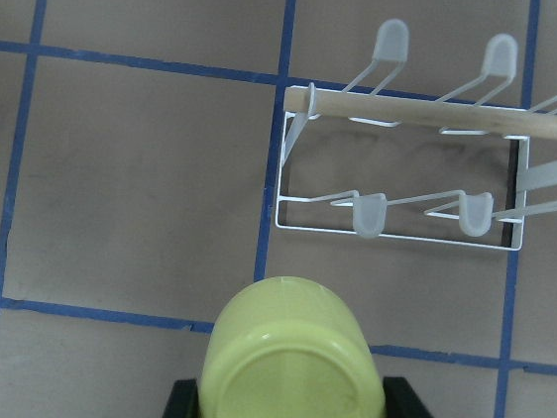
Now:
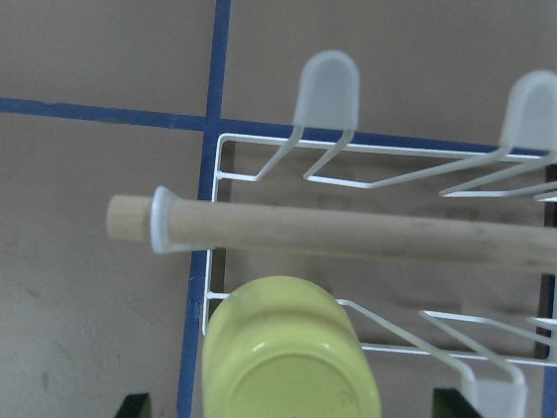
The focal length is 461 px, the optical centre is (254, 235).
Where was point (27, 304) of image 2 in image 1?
[148, 204]
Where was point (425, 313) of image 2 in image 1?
[427, 214]
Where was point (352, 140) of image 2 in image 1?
[379, 94]
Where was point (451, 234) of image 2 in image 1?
[456, 109]
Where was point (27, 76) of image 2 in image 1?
[150, 42]
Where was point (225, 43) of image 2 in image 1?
[292, 23]
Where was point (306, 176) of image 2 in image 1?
[349, 117]
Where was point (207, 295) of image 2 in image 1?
[279, 198]
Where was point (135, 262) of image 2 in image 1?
[226, 176]
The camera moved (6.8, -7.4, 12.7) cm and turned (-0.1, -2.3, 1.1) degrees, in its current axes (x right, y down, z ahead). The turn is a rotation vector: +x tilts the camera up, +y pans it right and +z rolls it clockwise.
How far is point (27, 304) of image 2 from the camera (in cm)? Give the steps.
In image 1: (148, 204)
Lens distortion: small
Corrected for the turn = (148, 204) rotated by (0.1, 2.3, -1.1) degrees = (167, 205)
Disparity in x = 167 − 27 = 140 px
Pixels from centre = 167 − 254 = -87 px
Depth = (focal length × move right − pixels from centre × move ahead) / disparity = (461 × 6.8 − (-87) × 12.7) / 140 = (3134.8 − (-1104.9)) / 140 = 4239.7 / 140 = 30.3 cm
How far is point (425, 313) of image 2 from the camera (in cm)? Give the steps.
In image 1: (427, 214)
Lens distortion: small
Corrected for the turn = (427, 214) rotated by (0.1, 2.3, -1.1) degrees = (448, 209)
Disparity in y = 209 − 313 = -104 px
Pixels from centre = 209 − 235 = -26 px
Depth = (focal length × move down − pixels from centre × move ahead) / disparity = (461 × (-7.4) − (-26) × 12.7) / (-104) = (-3411.4 − (-330.2)) / (-104) = -3081.2 / (-104) = 29.6 cm
